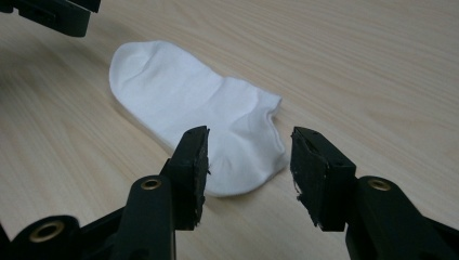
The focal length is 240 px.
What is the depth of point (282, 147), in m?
0.175
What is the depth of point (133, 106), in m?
0.203
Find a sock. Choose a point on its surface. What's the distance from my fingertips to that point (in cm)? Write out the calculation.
Where the fingertips would meet: at (247, 143), depth ≈ 11.2 cm
Sock: at (179, 98), depth ≈ 20.8 cm
Forward = object depth − fingertip depth = 20.8 − 11.2 = 9.6 cm
Right of the fingertips ≈ -5.3 cm
Down from the fingertips ≈ -3.5 cm
Total distance = √(forward² + right² + down²) = √(9.6² + (-5.3)² + (-3.5)²) = 11.5 cm
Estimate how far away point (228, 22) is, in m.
0.274
